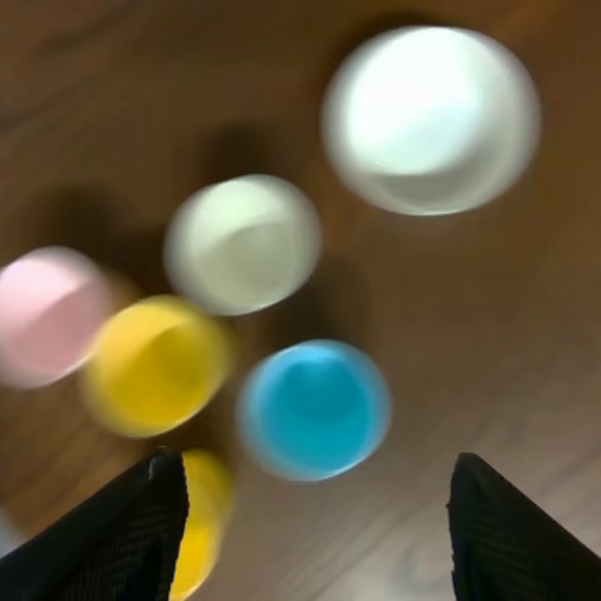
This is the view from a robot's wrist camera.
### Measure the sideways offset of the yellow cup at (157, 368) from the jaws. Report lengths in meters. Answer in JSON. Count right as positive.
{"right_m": -0.099}

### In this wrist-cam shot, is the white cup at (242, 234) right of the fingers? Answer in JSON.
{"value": false}

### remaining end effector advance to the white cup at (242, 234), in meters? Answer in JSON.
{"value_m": 0.257}

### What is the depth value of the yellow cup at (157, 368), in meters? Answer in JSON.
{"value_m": 0.346}

